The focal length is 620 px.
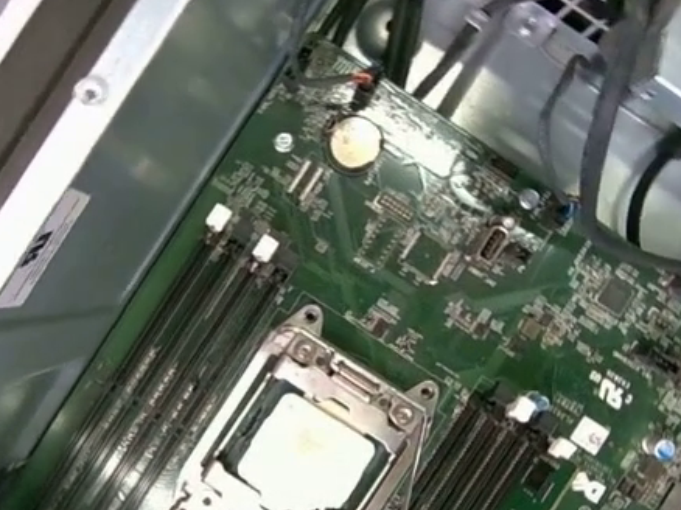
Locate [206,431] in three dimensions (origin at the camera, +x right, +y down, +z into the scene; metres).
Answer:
(-0.053, 0.069, 0.235)

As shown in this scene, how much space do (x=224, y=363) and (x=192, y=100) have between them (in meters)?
0.11

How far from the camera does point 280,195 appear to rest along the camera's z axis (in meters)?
0.24

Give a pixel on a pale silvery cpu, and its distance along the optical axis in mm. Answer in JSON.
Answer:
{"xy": [307, 454], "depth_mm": 232}

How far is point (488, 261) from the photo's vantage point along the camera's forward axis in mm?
253

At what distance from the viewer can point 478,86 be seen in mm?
273

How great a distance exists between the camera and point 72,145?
9.1cm

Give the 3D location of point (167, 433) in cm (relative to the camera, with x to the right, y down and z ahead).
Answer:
(-6.8, 6.9, 23.2)

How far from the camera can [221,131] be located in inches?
8.93

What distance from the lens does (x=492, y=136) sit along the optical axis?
271 mm

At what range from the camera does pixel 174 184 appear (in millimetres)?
205

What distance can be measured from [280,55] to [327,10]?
0.04 meters

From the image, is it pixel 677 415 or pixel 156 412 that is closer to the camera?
pixel 156 412

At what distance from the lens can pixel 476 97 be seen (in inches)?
10.71

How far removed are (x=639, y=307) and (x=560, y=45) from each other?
0.375ft

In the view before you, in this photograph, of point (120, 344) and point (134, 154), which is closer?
point (134, 154)

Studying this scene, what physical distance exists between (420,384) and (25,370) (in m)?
0.15

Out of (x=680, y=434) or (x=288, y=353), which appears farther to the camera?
(x=680, y=434)

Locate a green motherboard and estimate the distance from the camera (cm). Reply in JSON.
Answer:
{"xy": [443, 308], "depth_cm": 25.1}
